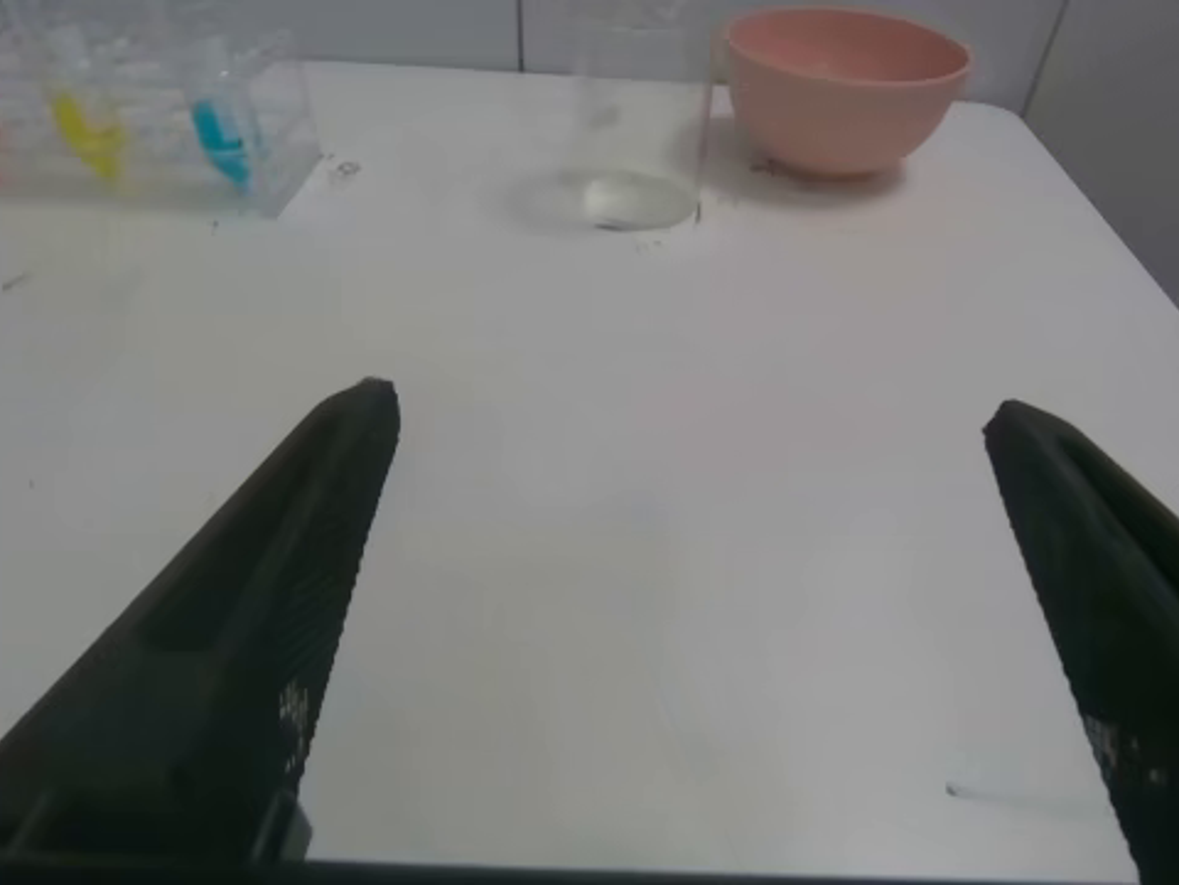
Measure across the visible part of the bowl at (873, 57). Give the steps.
Physical size ~ 12.8 cm
Edge pixels: (733, 92), (959, 92)
Size in the image = 959 - 733 = 226 px
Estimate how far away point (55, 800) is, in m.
0.061
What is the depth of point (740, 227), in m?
0.457
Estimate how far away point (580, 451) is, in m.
0.316
